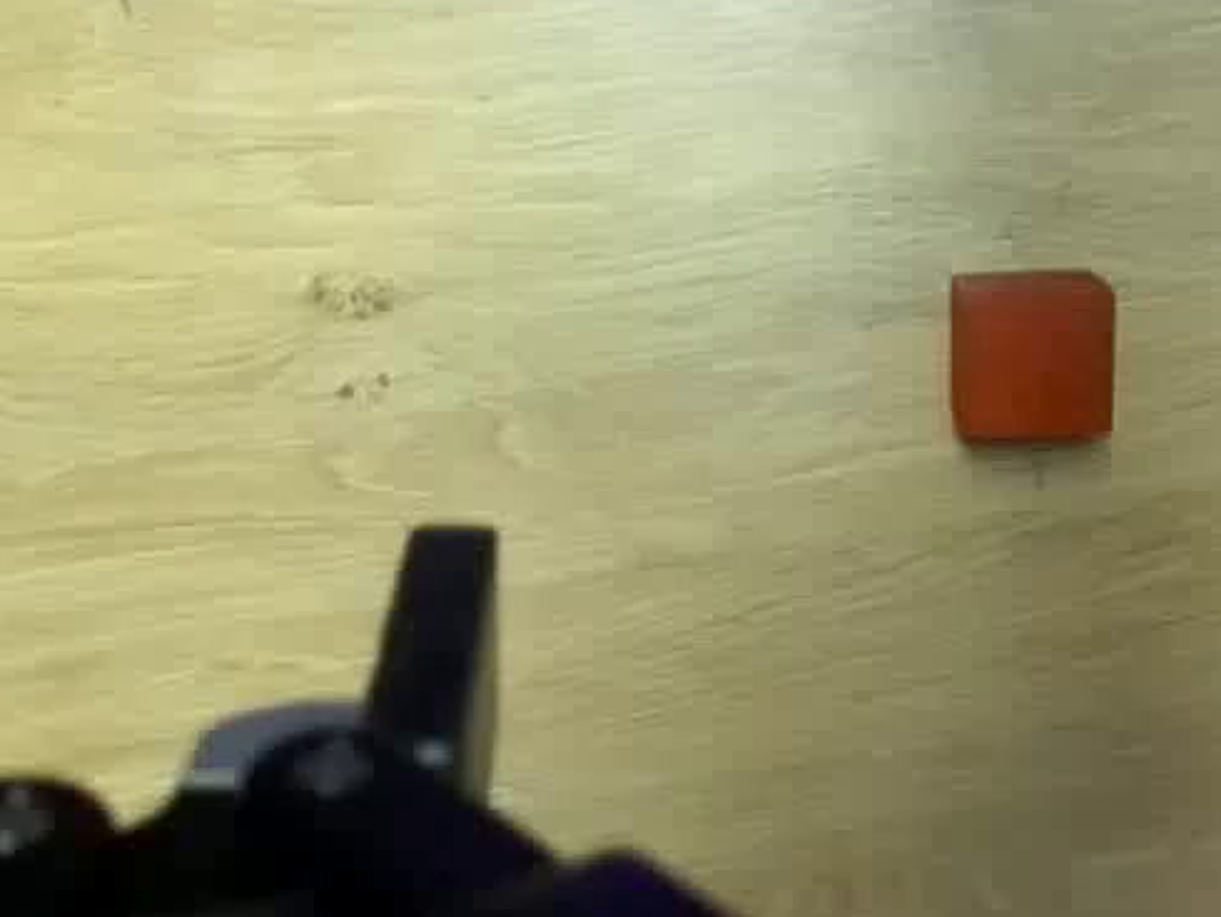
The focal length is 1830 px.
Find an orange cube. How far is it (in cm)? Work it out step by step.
Location: (1030, 322)
Endpoints: (1032, 272), (1032, 442)
Size in the image = 442 - 272 = 170 px
Real size ~ 4.8 cm
Distance = focal length * real size / size in the image = 1830 * 4.8 / 170 = 51.7 cm
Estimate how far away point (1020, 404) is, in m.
0.511
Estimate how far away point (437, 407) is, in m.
0.530
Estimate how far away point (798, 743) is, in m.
0.543
